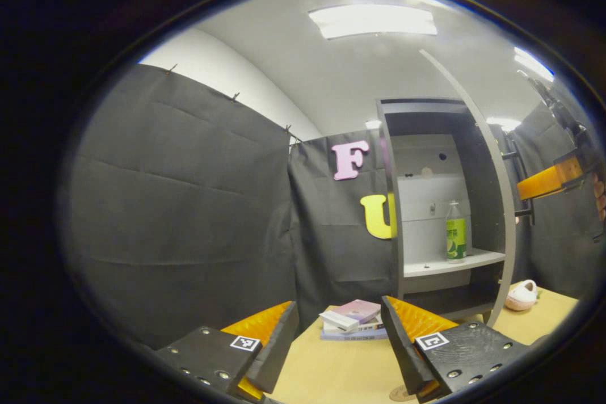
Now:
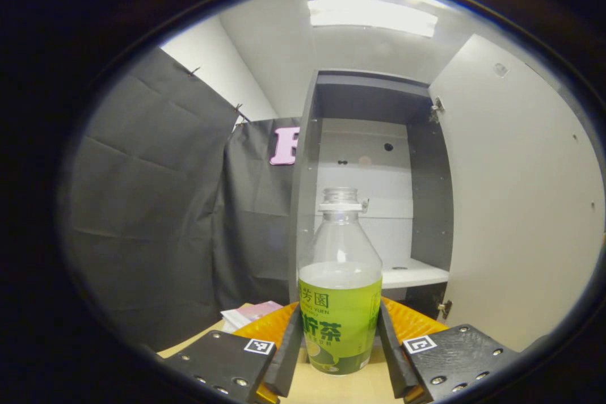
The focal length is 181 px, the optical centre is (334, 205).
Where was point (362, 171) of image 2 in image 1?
[427, 180]
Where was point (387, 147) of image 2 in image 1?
[442, 156]
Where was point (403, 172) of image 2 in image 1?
[457, 177]
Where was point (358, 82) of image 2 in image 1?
[414, 109]
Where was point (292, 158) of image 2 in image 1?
[354, 172]
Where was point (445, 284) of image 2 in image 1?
[503, 263]
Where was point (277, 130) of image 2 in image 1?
[333, 147]
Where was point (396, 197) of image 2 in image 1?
[456, 199]
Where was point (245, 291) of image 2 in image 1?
[327, 295]
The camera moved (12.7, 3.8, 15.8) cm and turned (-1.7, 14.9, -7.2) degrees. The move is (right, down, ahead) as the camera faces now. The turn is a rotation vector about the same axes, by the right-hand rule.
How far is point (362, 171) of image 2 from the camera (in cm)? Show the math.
Match in image 1: (427, 180)
Lens distortion: too large to triangulate
Depth by eye ≈ 67.6 cm
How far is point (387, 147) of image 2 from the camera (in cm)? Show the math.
Match in image 1: (442, 156)
Lens distortion: too large to triangulate
Depth by eye ≈ 69.6 cm
